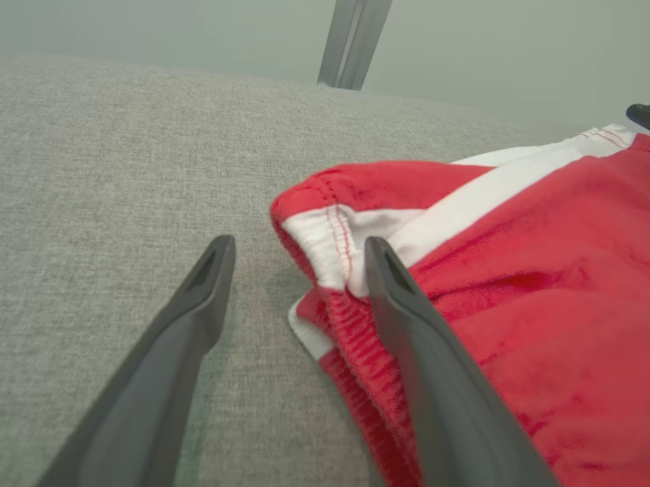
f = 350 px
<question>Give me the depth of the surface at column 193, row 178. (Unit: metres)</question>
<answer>The surface at column 193, row 178 sits about 0.146 metres away.</answer>
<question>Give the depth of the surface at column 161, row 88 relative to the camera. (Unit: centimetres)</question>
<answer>The depth is 19.5 centimetres.</answer>
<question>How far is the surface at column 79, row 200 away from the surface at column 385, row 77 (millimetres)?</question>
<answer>Straight line: 554 millimetres.</answer>
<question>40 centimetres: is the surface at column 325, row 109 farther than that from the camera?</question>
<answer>No</answer>
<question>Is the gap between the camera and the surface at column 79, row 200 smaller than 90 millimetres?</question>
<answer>No</answer>
